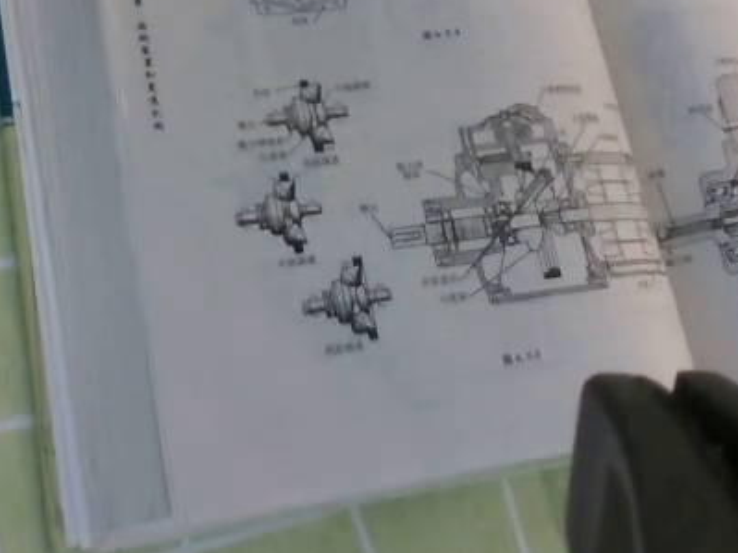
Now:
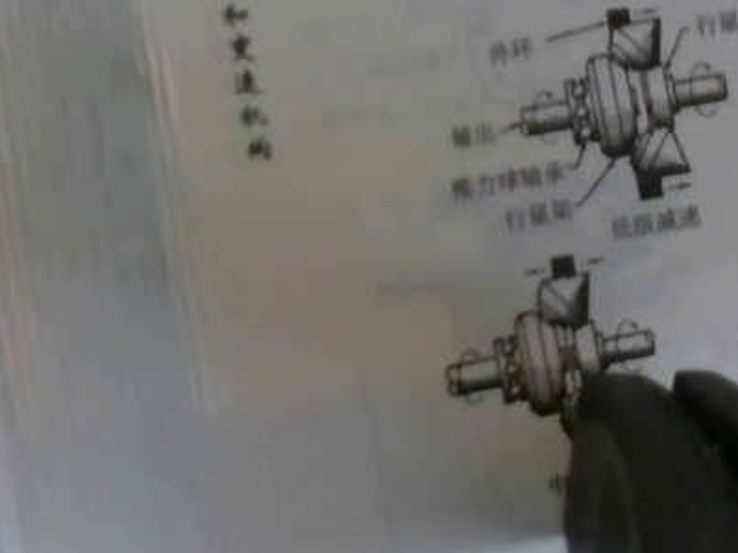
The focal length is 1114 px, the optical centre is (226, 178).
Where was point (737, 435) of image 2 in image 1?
on the gripper
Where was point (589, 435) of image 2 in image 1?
on the gripper
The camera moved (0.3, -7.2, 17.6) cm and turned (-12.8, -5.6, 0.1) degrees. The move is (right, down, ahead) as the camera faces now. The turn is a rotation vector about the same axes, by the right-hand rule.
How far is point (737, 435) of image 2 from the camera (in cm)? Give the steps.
In image 1: it moves with the camera, so can't triangulate
Estimated depth ≈ 9.6 cm
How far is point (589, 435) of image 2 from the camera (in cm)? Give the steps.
In image 1: it moves with the camera, so can't triangulate
Estimated depth ≈ 11.1 cm
